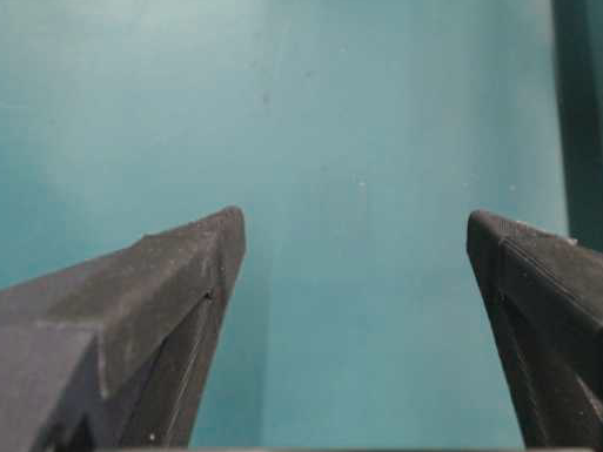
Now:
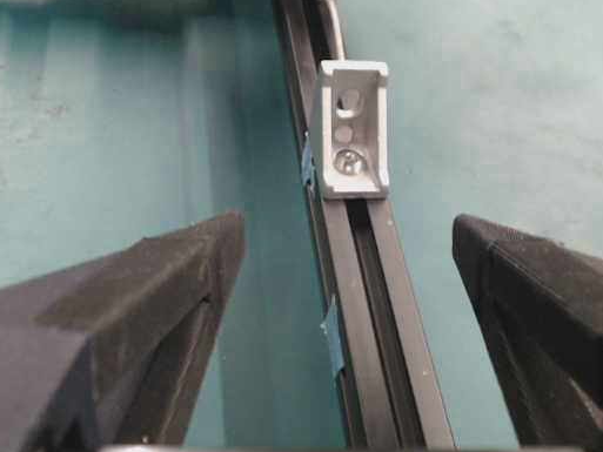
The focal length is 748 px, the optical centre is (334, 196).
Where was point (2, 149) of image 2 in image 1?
out of view
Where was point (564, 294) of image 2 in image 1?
on the gripper
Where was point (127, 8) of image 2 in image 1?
out of view
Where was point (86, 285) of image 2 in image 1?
on the gripper
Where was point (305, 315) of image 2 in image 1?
out of view
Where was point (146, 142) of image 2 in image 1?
out of view
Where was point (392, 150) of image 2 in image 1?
out of view
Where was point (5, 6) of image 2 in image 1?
out of view
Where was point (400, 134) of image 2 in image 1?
out of view
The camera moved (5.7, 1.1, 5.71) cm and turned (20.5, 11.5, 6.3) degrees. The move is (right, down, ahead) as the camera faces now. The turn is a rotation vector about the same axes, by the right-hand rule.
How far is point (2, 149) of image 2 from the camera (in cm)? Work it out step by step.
Match in image 1: out of view, so can't triangulate
Depth ≈ 25.1 cm
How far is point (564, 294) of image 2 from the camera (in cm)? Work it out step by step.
Match in image 1: it moves with the camera, so can't triangulate
Depth ≈ 10.5 cm
